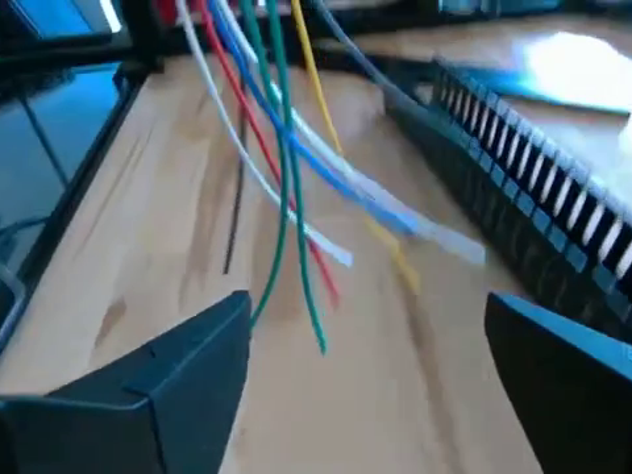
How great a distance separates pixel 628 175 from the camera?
12.55 inches

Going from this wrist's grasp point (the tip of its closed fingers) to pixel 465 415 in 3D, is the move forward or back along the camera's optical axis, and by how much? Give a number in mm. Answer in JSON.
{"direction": "forward", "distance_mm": 90}

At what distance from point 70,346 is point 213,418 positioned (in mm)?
207

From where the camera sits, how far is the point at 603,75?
0.441 meters

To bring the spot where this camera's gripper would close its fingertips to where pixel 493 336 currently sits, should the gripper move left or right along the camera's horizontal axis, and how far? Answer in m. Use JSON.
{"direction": "right", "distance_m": 0.027}

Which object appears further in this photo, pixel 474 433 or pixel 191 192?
pixel 191 192

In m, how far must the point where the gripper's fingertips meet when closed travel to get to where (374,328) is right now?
0.135

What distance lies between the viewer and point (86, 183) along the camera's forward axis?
0.364m

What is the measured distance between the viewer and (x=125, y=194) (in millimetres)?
352

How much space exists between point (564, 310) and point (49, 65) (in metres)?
0.616

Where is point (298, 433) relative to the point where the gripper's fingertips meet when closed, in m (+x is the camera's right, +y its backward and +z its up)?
(-0.023, -0.091, -0.073)

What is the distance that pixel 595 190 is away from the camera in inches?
9.79

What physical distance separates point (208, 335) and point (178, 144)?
1.176ft

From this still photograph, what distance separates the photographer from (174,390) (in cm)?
6.4

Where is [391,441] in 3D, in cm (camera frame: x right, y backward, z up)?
(3.5, -19.3, -9.4)

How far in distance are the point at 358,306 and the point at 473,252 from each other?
8.7 centimetres

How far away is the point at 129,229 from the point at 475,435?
0.263 metres

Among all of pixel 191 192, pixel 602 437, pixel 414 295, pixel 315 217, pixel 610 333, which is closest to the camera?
pixel 602 437

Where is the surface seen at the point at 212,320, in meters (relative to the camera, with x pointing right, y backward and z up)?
(-0.020, -0.085, -0.017)

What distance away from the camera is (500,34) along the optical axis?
54.0cm

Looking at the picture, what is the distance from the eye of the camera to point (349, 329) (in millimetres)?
239

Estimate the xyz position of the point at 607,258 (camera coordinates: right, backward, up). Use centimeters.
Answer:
(17.3, -24.4, -1.3)

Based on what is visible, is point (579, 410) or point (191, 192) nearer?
point (579, 410)

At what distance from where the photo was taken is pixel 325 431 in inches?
7.84

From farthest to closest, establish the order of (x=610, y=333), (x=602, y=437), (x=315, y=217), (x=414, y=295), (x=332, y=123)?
(x=332, y=123) > (x=315, y=217) > (x=414, y=295) > (x=610, y=333) > (x=602, y=437)

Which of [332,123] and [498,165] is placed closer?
[498,165]

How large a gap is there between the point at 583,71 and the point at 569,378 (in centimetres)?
49.4
